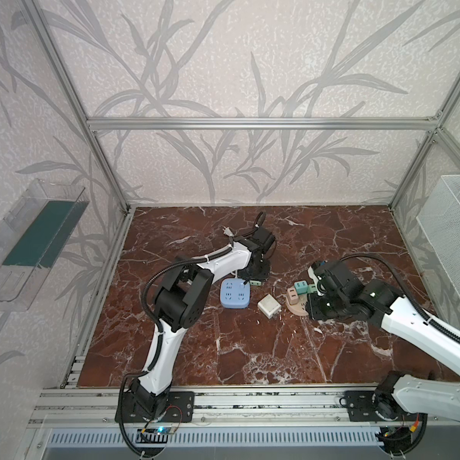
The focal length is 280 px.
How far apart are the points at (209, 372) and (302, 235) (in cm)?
61.1
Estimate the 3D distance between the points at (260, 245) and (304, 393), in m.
0.43
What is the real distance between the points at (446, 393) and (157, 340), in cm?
57.4
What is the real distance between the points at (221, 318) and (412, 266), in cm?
73.0
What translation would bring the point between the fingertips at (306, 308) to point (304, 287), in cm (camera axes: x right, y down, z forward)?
1.8, -3.5, 11.3
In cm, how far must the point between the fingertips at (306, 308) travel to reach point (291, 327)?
14.2
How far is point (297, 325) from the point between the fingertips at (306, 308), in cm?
14.2
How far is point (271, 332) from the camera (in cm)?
89.0
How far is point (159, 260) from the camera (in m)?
1.07
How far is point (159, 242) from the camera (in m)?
1.12
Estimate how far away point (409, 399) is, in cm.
60.4
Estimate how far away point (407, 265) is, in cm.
105.6
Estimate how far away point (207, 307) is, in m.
0.94
